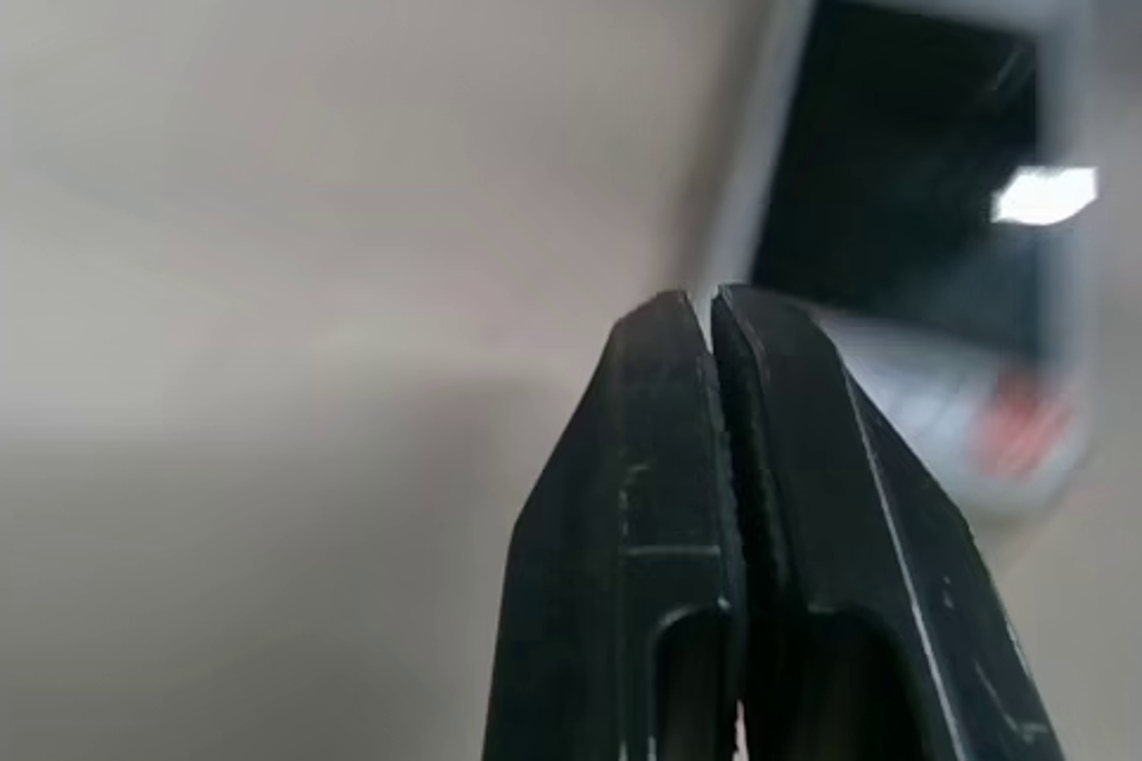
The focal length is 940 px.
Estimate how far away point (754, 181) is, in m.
0.173
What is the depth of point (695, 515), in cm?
6.2
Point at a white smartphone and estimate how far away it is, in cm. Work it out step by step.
Location: (910, 190)
Edges: (734, 158), (1091, 255)
Size in pixels = sqrt((1091 - 734)**2 + (255 - 158)**2) = 370 px
True size ~ 7.2 cm
Distance = focal length * true size / size in pixels = 940 * 7.2 / 370 = 18.3 cm
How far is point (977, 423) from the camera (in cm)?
15.0
